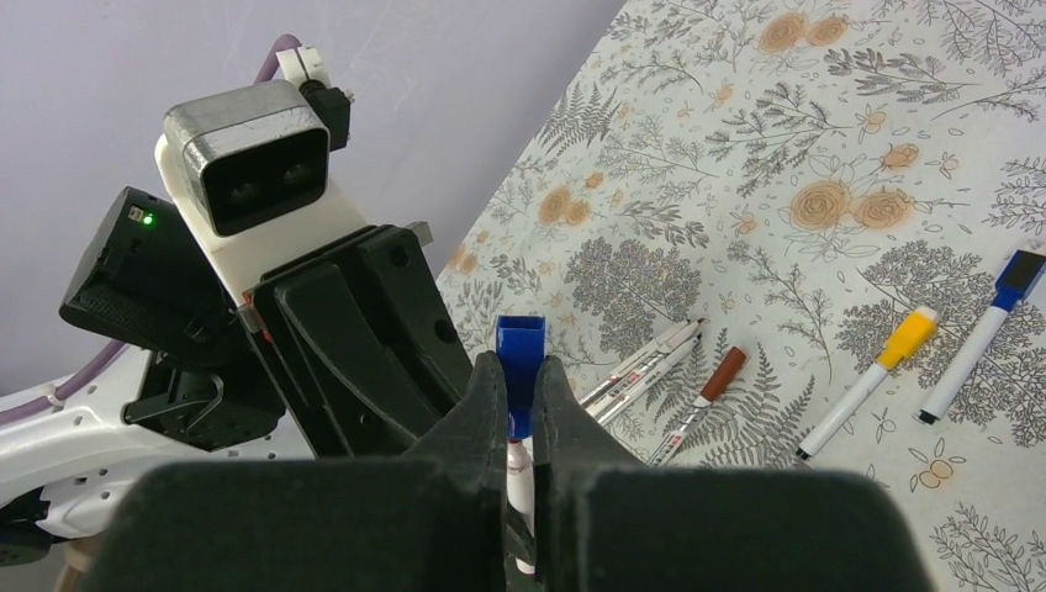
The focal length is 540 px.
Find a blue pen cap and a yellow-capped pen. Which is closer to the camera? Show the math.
Blue pen cap: at (521, 329), depth ≈ 13.8 cm
Yellow-capped pen: at (909, 336), depth ≈ 30.2 cm
Compare the depths: 13.8 < 30.2
Closer to the camera: blue pen cap
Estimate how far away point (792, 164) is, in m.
0.405
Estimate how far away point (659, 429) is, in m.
0.403
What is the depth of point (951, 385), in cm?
28.3
